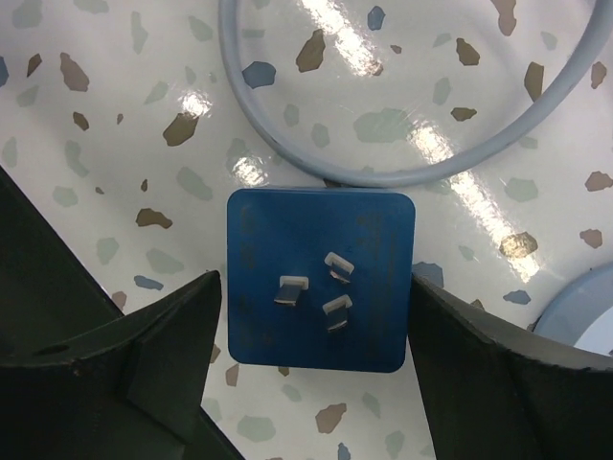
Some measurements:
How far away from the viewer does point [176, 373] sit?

Its depth is about 4.0in.

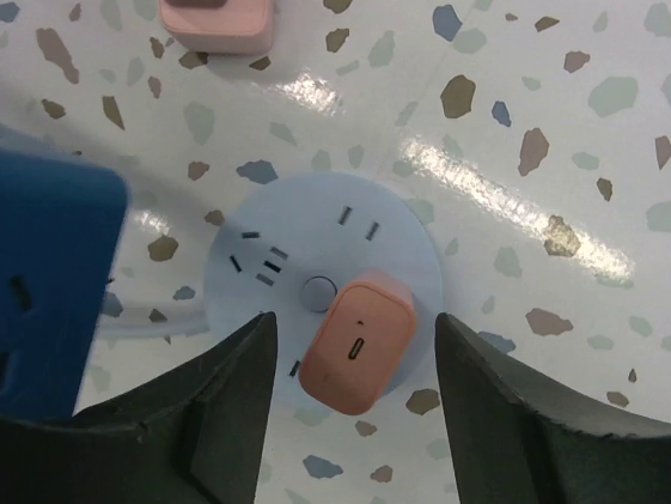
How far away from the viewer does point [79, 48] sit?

Its depth is about 9.2in.

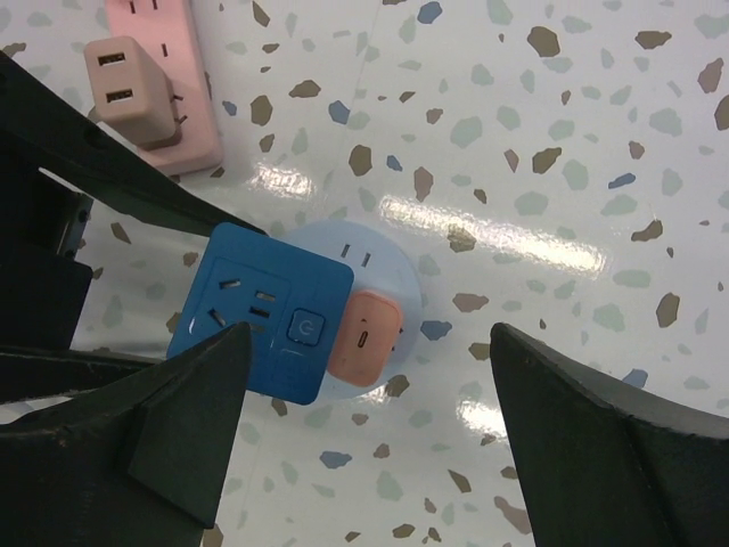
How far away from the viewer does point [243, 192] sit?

Its depth is about 11.1in.

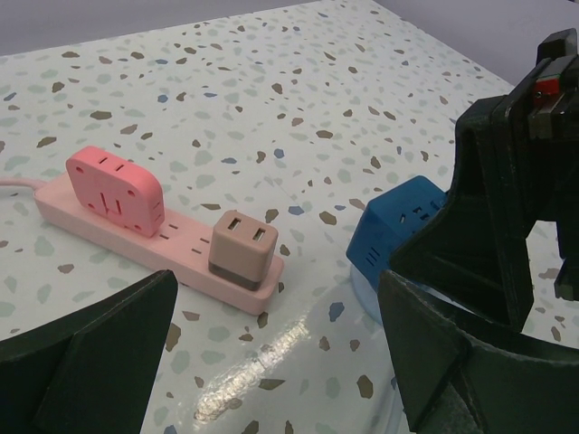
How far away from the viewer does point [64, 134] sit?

Its depth is about 14.0in.

